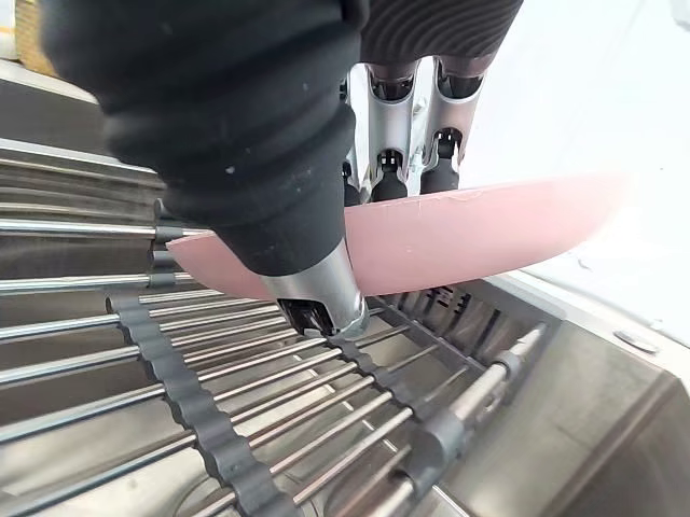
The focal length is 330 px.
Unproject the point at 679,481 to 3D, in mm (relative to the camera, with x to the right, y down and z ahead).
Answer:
(181, 112, 165)

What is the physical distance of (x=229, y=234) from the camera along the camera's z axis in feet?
0.203

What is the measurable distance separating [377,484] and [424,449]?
0.019m

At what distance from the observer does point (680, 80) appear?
0.983 ft

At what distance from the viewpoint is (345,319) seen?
0.315 feet

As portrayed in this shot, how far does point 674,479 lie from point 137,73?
0.276 m

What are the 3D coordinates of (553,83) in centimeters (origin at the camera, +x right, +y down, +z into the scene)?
(24.4, -21.1, 36.6)

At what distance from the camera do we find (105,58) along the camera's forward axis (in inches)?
1.51

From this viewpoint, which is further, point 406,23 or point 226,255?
point 226,255

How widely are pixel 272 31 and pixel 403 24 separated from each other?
35mm

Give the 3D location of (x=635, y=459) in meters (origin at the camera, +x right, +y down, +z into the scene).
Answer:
(0.172, 0.109, 0.184)

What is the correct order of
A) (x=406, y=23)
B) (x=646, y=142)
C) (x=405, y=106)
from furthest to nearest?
(x=646, y=142) > (x=405, y=106) > (x=406, y=23)

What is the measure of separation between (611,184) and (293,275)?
93 millimetres

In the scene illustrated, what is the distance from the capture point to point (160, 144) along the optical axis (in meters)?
0.045

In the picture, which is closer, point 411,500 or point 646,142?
point 411,500

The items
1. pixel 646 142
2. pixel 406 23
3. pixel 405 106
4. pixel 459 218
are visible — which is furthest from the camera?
pixel 646 142

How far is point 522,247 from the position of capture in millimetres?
96

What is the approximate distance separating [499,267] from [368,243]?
4.3 centimetres

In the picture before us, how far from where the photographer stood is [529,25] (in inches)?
15.01

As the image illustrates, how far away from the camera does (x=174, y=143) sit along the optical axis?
44 millimetres

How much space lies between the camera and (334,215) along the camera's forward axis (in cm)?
6.6

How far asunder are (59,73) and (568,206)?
0.114 meters

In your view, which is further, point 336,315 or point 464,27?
point 336,315
